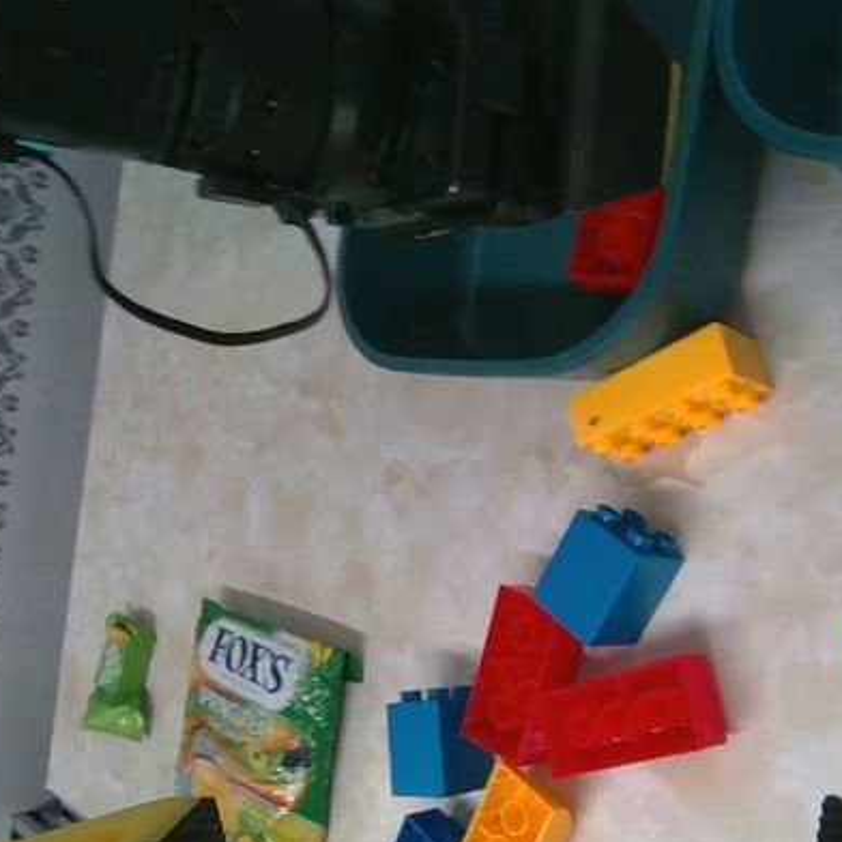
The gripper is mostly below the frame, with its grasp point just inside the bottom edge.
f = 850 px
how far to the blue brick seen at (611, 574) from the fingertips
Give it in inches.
8in.
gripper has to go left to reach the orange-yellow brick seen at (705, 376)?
No.
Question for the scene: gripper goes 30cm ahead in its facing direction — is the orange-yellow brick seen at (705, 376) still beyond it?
No.
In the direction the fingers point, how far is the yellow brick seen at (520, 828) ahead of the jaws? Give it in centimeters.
17cm.
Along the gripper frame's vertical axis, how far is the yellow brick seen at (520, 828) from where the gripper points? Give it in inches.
7in down.
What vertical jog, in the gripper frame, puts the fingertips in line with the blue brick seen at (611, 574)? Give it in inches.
3in down.
